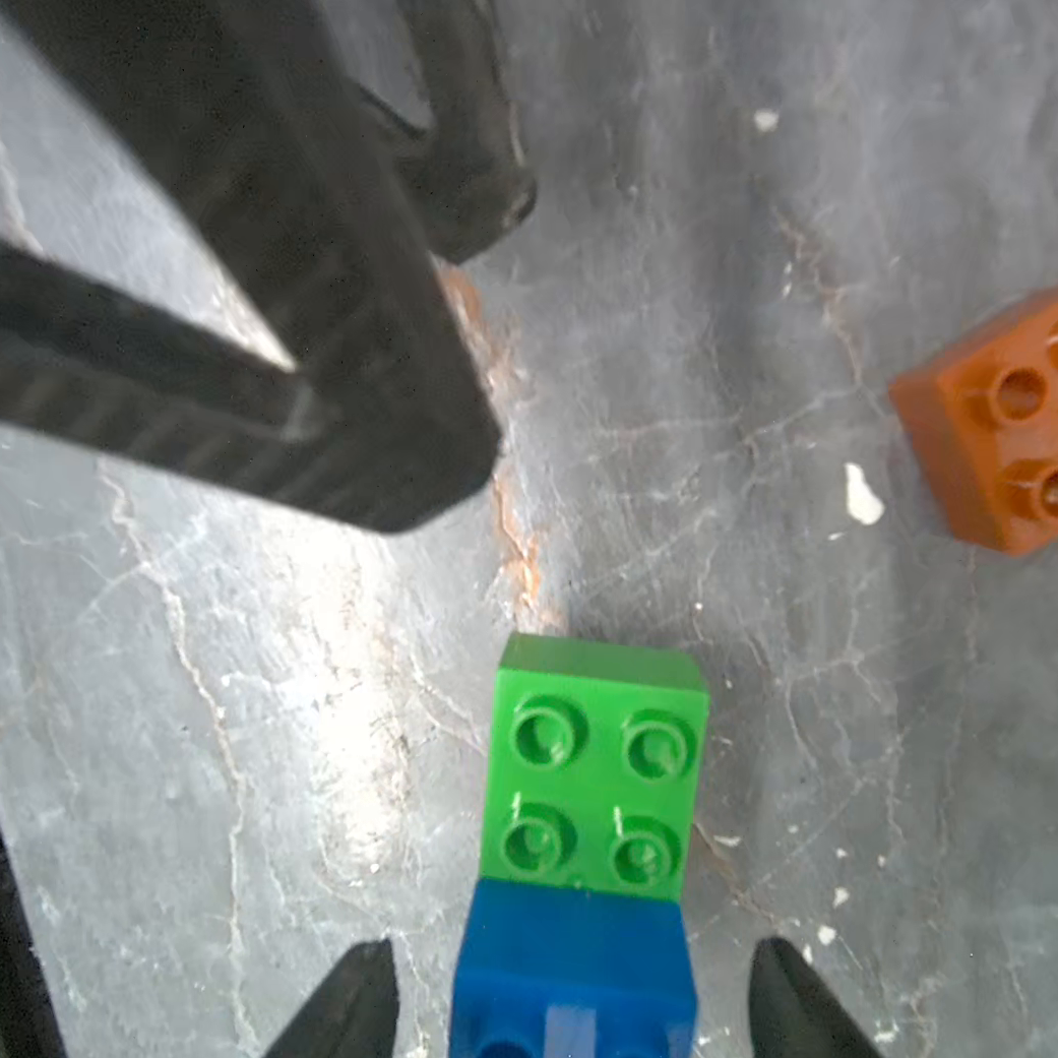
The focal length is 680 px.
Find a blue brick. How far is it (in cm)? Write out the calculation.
Pixel: (577, 983)
Opposite edges: (450, 1037), (689, 1056)
Apparent size = sqrt((689 - 450)^2 + (1056 - 1037)^2) = 240 px
Real size ≈ 3.0 cm
Depth = focal length * real size / apparent size = 680 * 3.0 / 240 = 8.5 cm
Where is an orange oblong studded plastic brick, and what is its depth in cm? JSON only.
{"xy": [1045, 416], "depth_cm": 10.8}
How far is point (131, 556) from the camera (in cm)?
13.7
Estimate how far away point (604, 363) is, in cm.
12.7
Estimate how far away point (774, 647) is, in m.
0.136
